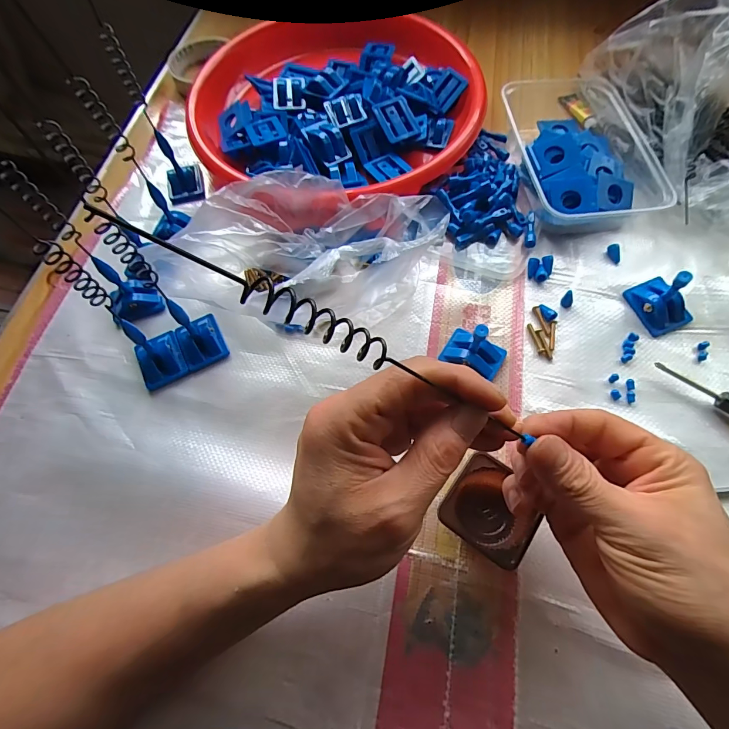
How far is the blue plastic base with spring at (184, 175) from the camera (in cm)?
35.4
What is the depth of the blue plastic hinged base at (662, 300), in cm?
30.6
